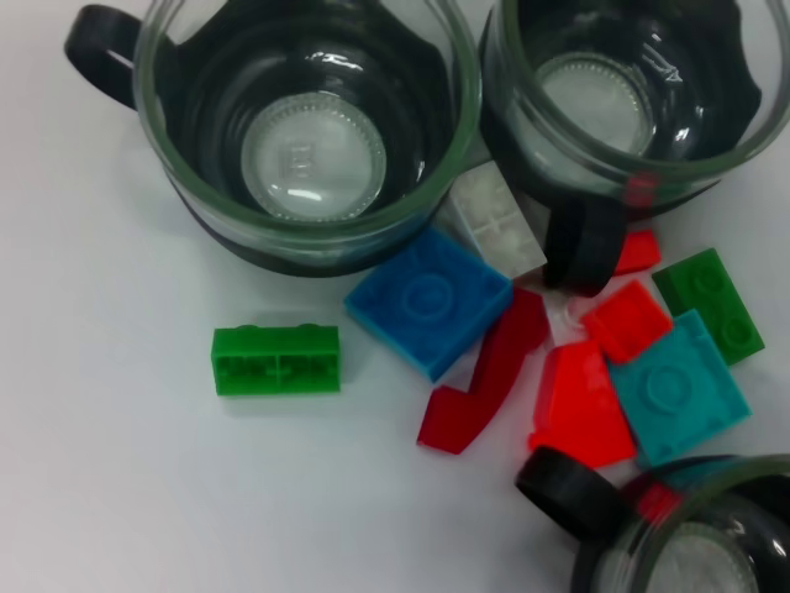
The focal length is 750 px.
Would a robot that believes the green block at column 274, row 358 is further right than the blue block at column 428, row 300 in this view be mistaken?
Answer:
yes
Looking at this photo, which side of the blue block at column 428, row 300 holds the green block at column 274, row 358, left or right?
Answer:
left
